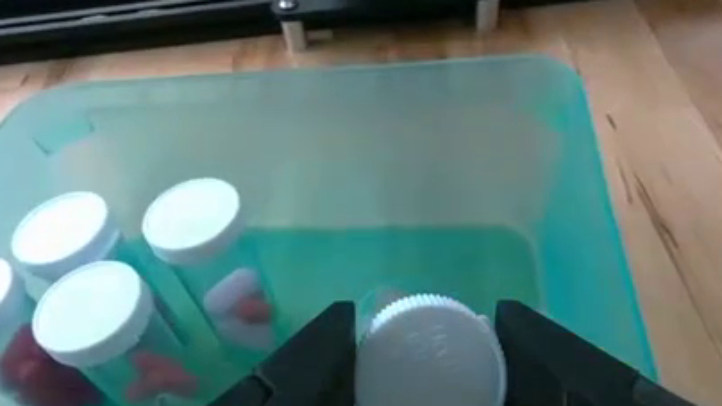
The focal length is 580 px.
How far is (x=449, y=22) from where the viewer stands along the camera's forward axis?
1.084ft

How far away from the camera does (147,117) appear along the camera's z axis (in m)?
0.20

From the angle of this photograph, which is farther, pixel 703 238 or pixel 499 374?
pixel 703 238

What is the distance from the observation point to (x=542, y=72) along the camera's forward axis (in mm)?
179

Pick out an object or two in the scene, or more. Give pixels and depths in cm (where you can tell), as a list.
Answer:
- small white-capped medicine bottle (428, 376): 9.1 cm
- translucent teal plastic bin (590, 190)

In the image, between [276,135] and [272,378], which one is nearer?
[272,378]

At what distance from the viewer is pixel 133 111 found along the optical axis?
19.8 centimetres

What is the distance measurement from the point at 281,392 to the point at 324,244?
150 millimetres

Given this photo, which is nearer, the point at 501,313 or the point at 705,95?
the point at 501,313

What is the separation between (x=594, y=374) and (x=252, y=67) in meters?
0.29

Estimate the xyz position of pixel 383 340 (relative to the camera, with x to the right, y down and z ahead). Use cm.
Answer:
(0.4, 2.2, 9.2)

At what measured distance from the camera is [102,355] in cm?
13.2

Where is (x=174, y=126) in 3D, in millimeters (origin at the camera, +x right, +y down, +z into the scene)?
(-62, -25, 196)

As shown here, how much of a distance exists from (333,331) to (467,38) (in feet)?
0.85

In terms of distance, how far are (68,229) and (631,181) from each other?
20.0 centimetres

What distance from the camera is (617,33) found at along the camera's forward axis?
0.986 ft

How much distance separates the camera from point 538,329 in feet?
0.30

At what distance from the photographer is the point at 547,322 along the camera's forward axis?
3.69 inches
